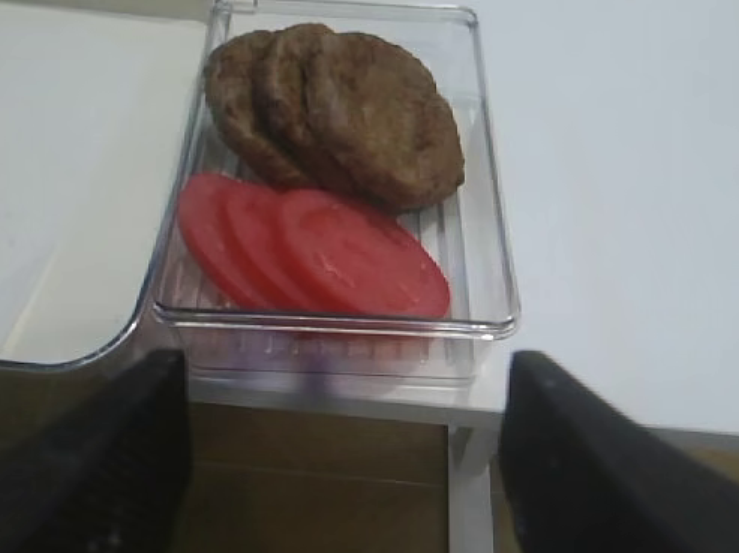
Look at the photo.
Would you say the tray at column 42, row 72 is left or right of the gripper? Answer: left
Which vertical way does the arm shift, in its camera's picture, to aim straight at the tray at column 42, row 72? Answer: up
Depth reading at the tray at column 42, row 72? I need it in millimeters. Roughly is fine. Just the number. Answer: 395
